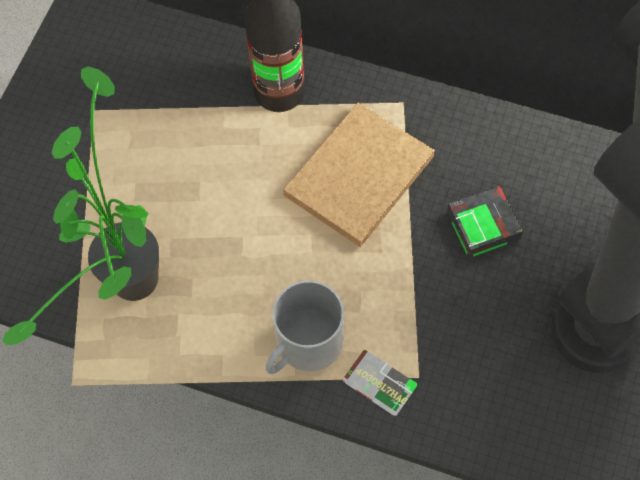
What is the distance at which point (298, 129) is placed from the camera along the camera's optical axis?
1614mm

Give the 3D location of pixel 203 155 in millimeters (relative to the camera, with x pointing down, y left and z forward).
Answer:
(-124, 171, 1599)

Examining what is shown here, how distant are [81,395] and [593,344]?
3.548 ft

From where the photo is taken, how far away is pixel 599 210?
1550 mm

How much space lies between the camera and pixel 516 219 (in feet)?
4.974

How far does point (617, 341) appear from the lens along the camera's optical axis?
134.0 centimetres

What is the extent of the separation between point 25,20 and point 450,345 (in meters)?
1.467

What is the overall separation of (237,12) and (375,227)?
572 mm

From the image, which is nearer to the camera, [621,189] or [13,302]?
[621,189]

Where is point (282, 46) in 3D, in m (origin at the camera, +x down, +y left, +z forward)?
(-0.262, 0.051, 1.477)

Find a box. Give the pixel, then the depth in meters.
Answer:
(484, 221), 1.516 meters

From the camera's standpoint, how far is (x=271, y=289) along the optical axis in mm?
1509

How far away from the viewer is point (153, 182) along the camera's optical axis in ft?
5.190

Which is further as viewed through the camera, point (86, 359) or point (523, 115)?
point (523, 115)

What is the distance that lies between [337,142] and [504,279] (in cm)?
31.0

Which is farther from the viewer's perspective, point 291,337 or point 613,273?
point 291,337

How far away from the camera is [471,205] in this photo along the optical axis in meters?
1.527

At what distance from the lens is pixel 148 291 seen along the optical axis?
149.0 centimetres

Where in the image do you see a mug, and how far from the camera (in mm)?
[307,324], 1482 mm
